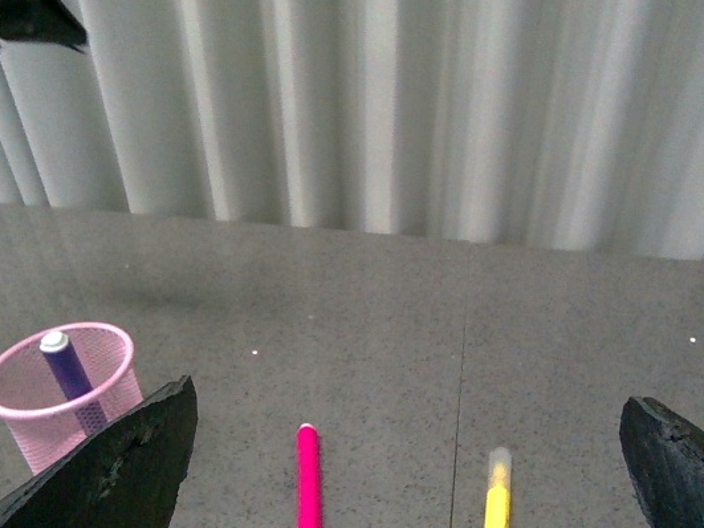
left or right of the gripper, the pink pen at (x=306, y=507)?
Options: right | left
left
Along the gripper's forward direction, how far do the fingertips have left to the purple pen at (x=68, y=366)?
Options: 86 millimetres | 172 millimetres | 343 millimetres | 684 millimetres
172 millimetres
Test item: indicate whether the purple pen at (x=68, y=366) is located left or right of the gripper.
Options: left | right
left
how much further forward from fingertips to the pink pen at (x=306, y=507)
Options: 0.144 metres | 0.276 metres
0.144 metres
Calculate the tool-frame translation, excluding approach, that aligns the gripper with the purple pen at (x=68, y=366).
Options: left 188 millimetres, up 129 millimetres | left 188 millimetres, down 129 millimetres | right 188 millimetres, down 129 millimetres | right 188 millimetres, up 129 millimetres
left 188 millimetres, down 129 millimetres
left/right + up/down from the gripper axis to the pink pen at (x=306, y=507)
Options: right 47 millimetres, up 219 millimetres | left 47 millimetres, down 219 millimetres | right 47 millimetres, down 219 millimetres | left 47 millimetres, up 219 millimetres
left 47 millimetres, down 219 millimetres
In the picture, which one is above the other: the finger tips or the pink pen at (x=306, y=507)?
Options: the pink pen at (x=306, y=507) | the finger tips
the finger tips
